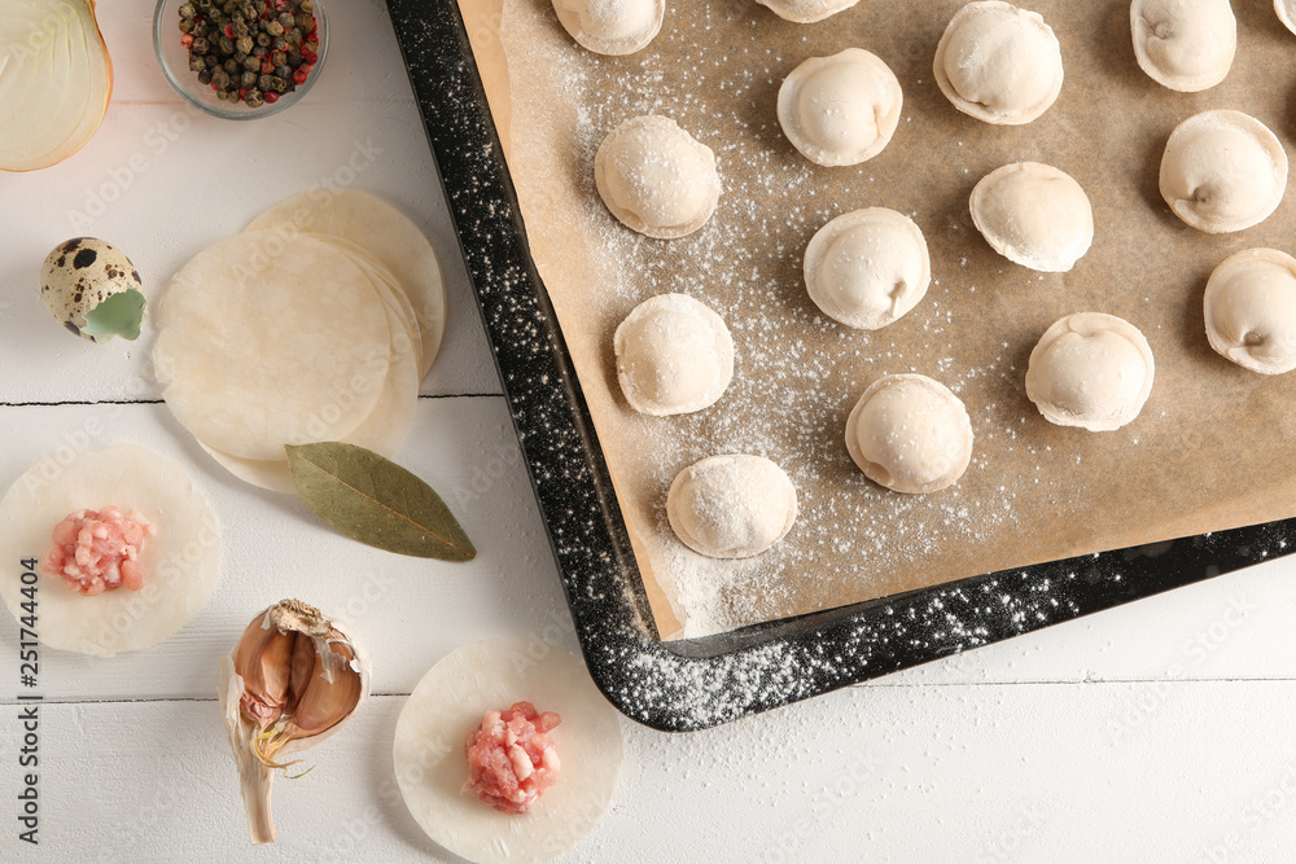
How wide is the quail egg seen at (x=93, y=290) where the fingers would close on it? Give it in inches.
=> 1.0 inches
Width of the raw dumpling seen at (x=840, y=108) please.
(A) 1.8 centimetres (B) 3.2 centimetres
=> B
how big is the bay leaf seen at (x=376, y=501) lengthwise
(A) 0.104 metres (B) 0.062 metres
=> B
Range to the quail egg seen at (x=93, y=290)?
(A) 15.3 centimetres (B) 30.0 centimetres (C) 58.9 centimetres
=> B
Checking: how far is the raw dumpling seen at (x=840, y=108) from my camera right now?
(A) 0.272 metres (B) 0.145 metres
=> A
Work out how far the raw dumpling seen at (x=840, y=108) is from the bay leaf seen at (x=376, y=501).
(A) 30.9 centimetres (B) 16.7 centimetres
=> B
